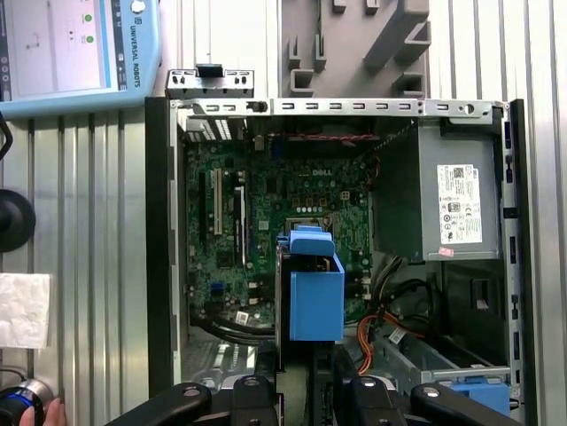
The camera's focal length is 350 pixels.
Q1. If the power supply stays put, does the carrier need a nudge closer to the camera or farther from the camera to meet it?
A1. farther

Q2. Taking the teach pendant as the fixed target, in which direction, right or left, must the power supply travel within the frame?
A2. left

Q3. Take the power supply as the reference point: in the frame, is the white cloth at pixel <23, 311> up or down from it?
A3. down

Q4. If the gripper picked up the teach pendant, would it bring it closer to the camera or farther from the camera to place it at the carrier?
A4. closer

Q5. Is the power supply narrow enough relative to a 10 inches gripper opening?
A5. yep

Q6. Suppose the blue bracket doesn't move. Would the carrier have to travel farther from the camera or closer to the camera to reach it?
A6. farther

